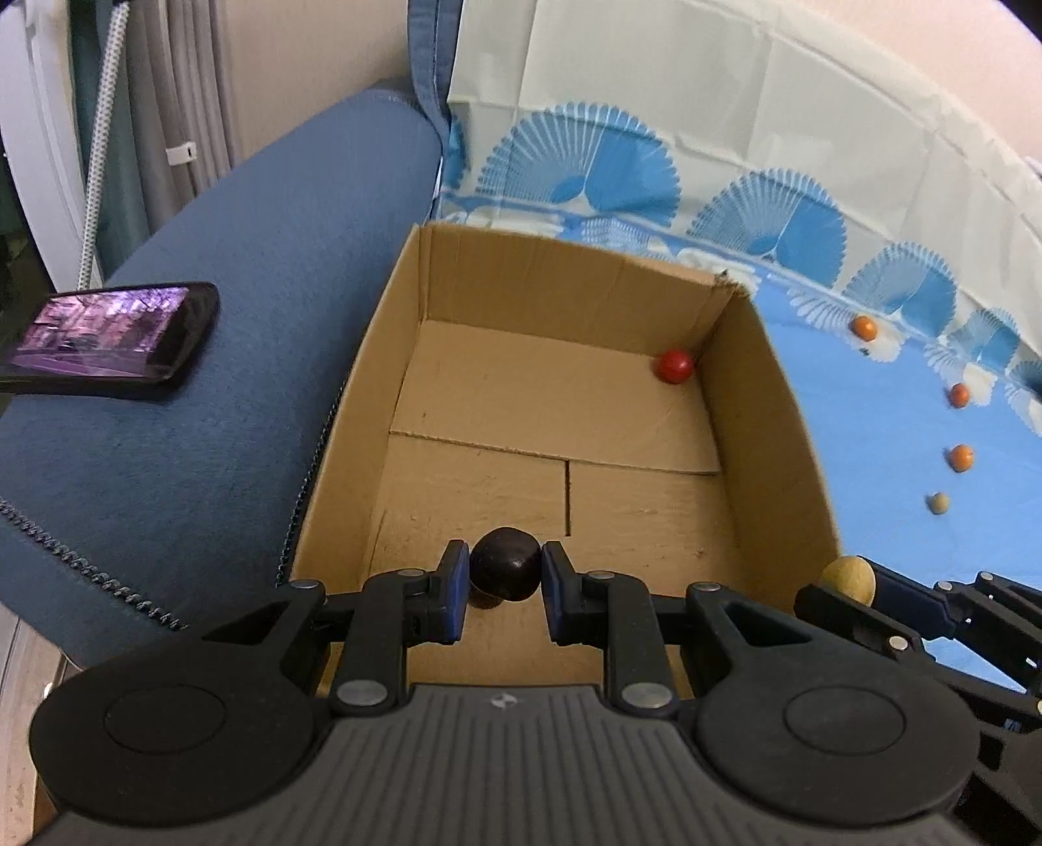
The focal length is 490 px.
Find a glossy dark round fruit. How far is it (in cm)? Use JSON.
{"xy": [508, 556], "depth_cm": 14.4}
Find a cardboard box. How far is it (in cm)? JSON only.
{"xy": [505, 395], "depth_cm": 39.5}
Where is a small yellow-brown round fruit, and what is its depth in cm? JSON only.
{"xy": [852, 576], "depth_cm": 14.0}
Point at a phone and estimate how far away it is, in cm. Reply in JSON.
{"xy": [114, 341], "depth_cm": 19.0}
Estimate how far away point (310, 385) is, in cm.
29.1
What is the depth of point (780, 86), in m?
0.446
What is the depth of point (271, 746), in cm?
4.5
